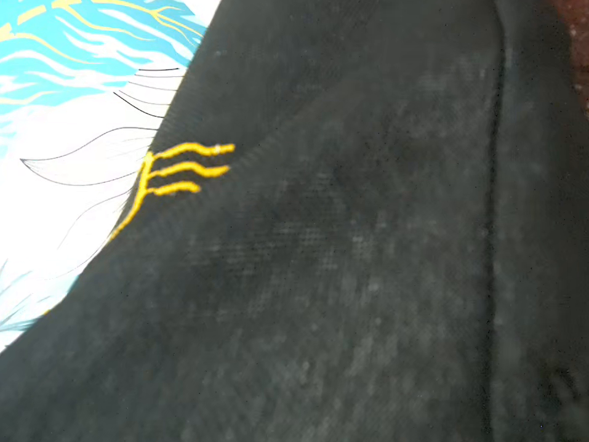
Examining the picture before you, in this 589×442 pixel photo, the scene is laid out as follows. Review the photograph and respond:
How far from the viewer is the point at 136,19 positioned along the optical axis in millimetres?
629

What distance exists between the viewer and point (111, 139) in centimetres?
66.1

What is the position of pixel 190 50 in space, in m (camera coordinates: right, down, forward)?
(-0.155, -0.243, 0.658)

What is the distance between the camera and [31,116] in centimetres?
62.5

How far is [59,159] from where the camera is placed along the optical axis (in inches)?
25.57

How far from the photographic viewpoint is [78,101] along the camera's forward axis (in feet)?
2.087

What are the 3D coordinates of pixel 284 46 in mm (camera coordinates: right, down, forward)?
(-2, -43, 110)

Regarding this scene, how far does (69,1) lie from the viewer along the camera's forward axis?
1.979ft

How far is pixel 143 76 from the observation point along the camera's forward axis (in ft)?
2.135

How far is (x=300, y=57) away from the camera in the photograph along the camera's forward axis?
10.8 cm

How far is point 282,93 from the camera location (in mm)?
104

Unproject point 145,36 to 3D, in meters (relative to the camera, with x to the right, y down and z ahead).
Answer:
(-0.214, -0.252, 0.638)
